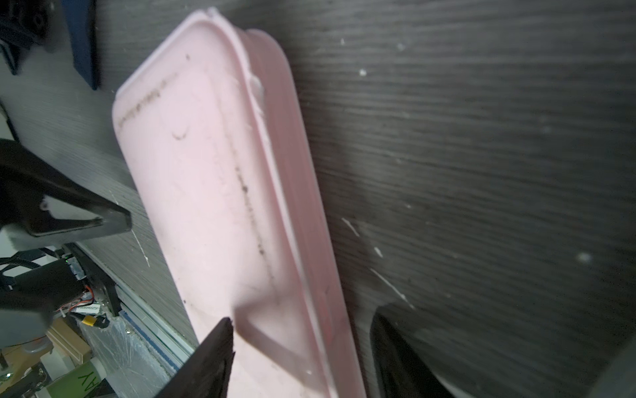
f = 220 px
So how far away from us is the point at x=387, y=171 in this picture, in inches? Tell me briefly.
The camera sees the point at x=387, y=171 at a depth of 2.8 in.

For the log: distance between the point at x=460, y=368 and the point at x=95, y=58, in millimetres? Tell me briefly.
The Euclidean distance from the point at x=460, y=368 to the point at x=95, y=58 measures 259 mm.

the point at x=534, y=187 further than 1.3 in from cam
Yep

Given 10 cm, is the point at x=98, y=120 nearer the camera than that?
Nope

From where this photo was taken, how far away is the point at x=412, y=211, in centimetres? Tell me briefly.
The point at x=412, y=211 has a depth from the camera of 7.2 cm.

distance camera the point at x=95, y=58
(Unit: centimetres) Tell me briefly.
From the viewpoint of this photo, the point at x=95, y=58 is 15.2 cm away.

